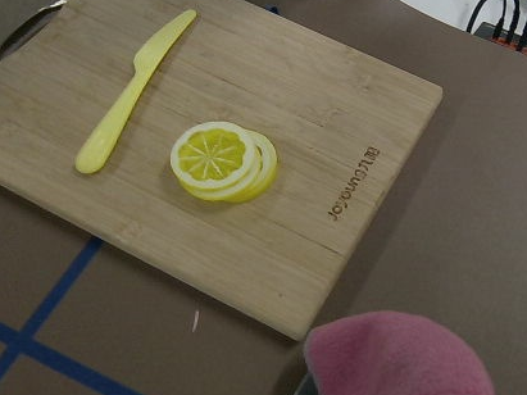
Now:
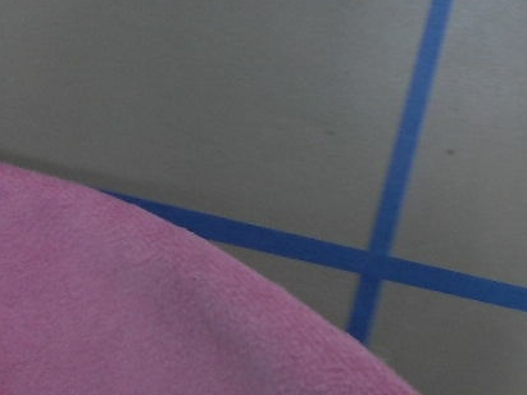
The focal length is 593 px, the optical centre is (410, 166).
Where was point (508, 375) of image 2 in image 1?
out of view
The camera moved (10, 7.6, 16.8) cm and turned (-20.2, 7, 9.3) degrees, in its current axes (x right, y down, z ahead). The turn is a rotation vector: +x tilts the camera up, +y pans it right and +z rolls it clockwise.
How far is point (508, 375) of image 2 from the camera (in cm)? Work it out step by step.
Same point in image 1: out of view, so can't triangulate
Estimated depth ≈ 25.3 cm
